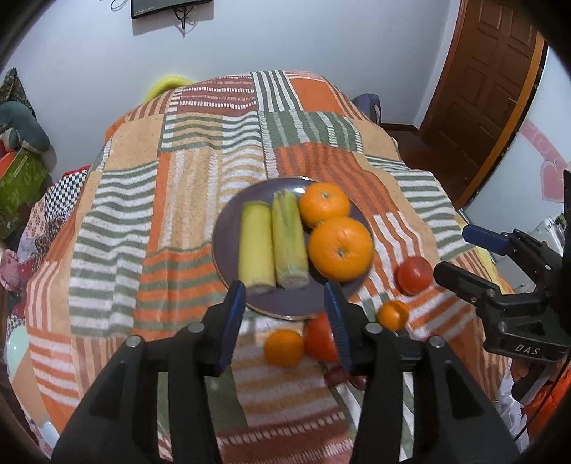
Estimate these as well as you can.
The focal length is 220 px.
Is the big orange near (339, 245) too wide for a parallel gripper with a 0.1m stroke?
=> no
right or left: where does the big orange near (339, 245) have to go to get to the striped patchwork cloth near (127, 265)?
=> left
Which direction, right or left, would a robot push the dark purple plate near (300, 303) to get it to the striped patchwork cloth near (127, 265)?
=> left
